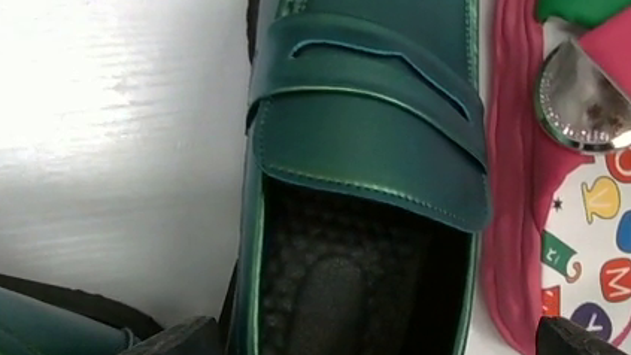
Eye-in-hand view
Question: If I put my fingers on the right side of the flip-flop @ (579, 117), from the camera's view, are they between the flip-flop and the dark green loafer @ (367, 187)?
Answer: No.

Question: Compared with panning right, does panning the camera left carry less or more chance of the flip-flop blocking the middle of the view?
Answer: Less.

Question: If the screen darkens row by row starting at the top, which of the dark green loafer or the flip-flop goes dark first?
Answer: The flip-flop.

